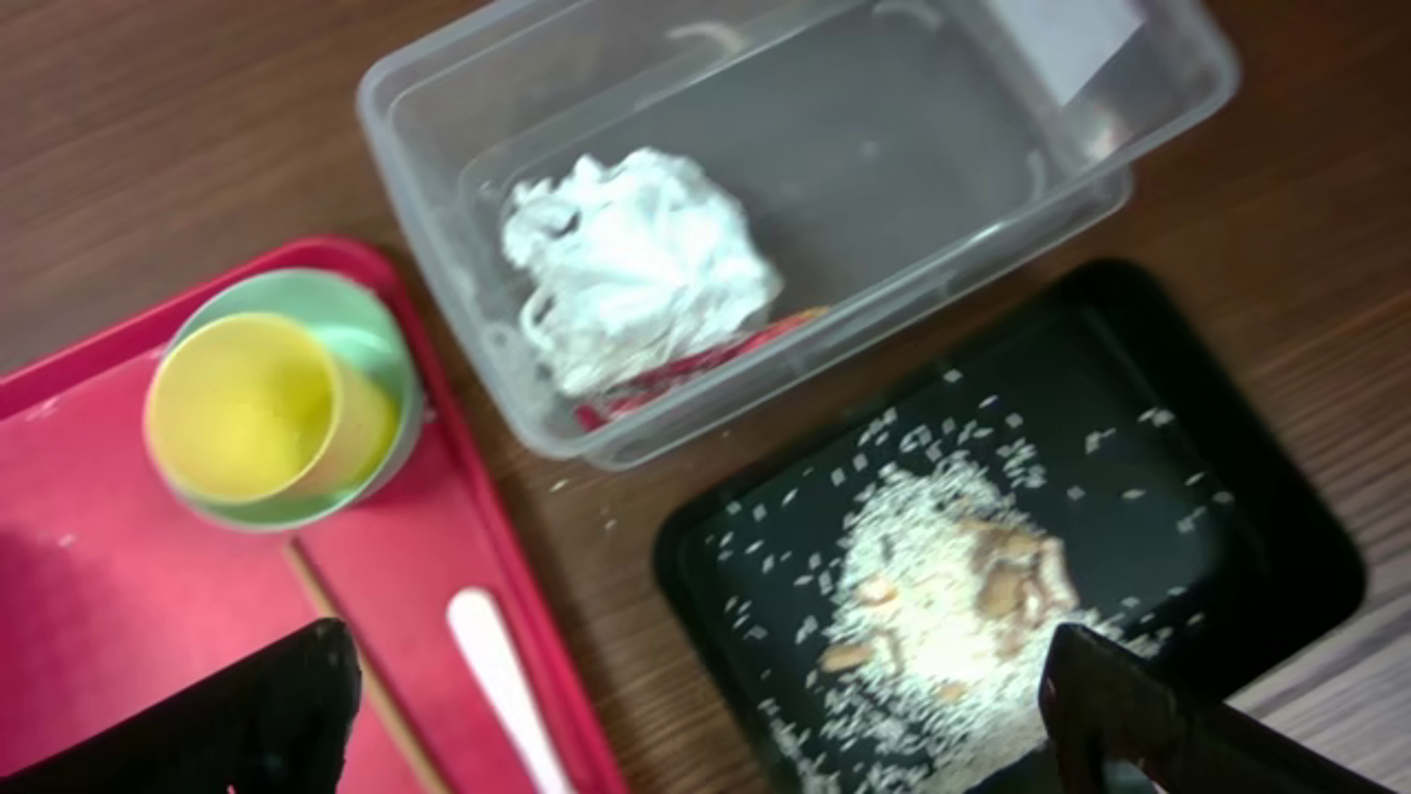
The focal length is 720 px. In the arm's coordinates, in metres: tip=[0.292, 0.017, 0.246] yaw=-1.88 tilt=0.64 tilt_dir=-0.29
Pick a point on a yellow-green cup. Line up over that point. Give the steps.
Yellow-green cup: at (272, 422)
Spot straight below the gripper: (705, 581)
Offset right in the picture ≈ -0.197 m
Offset up in the picture ≈ 0.069 m
Picture right, in the arm's axes = (cos(yaw), sin(yaw)) = (cos(-1.88), sin(-1.88)) = (-0.304, -0.953)
Picture up, in the arm's axes = (-sin(yaw), cos(yaw)) = (0.953, -0.304)
Move = offset right × picture right + offset up × picture up = -0.197 × (-0.304, -0.953) + 0.069 × (0.953, -0.304) = (0.126, 0.167) m
Goal = tip + move = (0.292, 0.017) + (0.126, 0.167) = (0.418, 0.184) m
Distance to move = √(0.126² + 0.167²) = 0.209 m
Lined up to begin with (within 0.02 m)? 0.209 ≥ 0.02, so no
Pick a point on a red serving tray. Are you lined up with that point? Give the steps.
Red serving tray: at (148, 594)
Spot straight below the gripper: (705, 581)
Offset right in the picture ≈ -0.275 m
Offset up in the picture ≈ -0.010 m
Picture right, in the arm's axes = (cos(yaw), sin(yaw)) = (cos(-1.88), sin(-1.88)) = (-0.304, -0.953)
Picture up, in the arm's axes = (-sin(yaw), cos(yaw)) = (0.953, -0.304)
Move = offset right × picture right + offset up × picture up = -0.275 × (-0.304, -0.953) + (-0.010) × (0.953, -0.304) = (0.074, 0.265) m
Goal = tip + move = (0.292, 0.017) + (0.074, 0.265) = (0.366, 0.282) m
Distance to move = √(0.074² + 0.265²) = 0.275 m
Lined up (within 0.02 m)? 0.275 ≥ 0.02, so no
